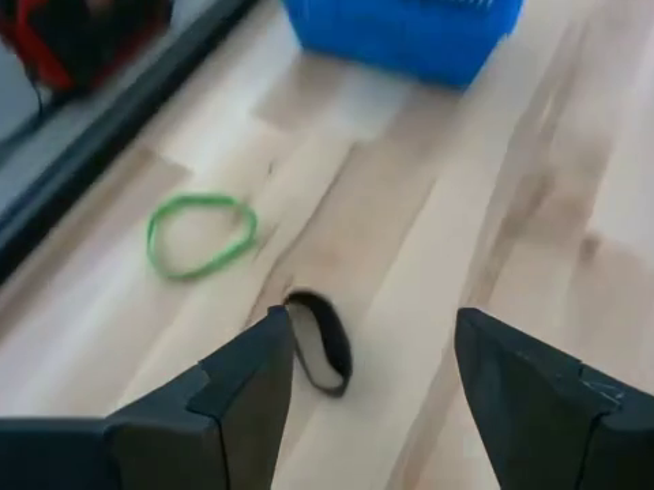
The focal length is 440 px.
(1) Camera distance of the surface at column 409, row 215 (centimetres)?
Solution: 25.5 centimetres
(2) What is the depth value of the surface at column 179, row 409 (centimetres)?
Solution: 6.0 centimetres
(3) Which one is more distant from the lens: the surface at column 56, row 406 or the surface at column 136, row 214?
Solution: The surface at column 136, row 214
